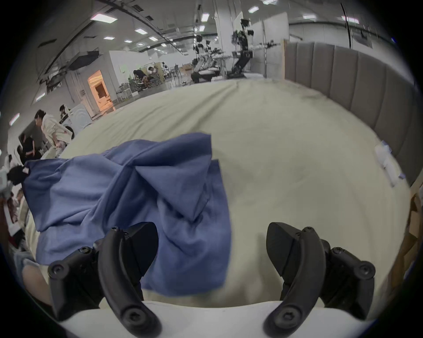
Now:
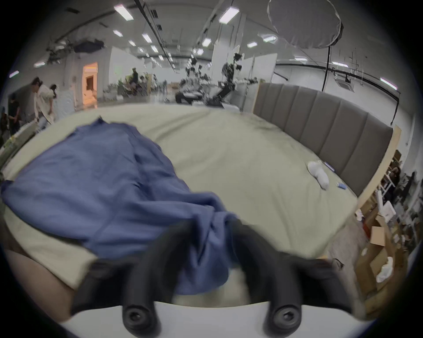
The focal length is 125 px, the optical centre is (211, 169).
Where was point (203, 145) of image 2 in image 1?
[256, 139]
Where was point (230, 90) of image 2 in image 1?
[248, 58]
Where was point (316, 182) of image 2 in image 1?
[385, 179]
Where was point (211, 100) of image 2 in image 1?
[230, 72]
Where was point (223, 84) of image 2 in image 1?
[239, 53]
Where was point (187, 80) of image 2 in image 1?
[199, 58]
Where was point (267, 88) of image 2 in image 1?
[295, 48]
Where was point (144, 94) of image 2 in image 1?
[158, 83]
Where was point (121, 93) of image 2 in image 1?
[135, 89]
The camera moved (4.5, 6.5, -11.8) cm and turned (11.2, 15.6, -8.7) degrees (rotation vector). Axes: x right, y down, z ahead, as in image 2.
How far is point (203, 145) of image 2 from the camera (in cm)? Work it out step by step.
Same point in image 1: (256, 139)
Lens distortion: small
Without the rotation = (256, 139) rotated by (-11.2, -15.6, 8.7) degrees = (221, 169)
Shift in y = 169 - 145 = 24 px
Pixels from centre = 169 - 169 = 0 px
Depth = (focal length × move down - pixels from centre × move ahead) / shift = (125 × 6.5 - 0 × (-11.8)) / 24 = (812.5 - 0) / 24 = 812.5 / 24 = 33.9 cm
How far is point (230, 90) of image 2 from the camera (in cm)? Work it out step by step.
Same point in image 1: (248, 58)
Lens distortion: too large to triangulate
Estimated depth ≈ 226.2 cm
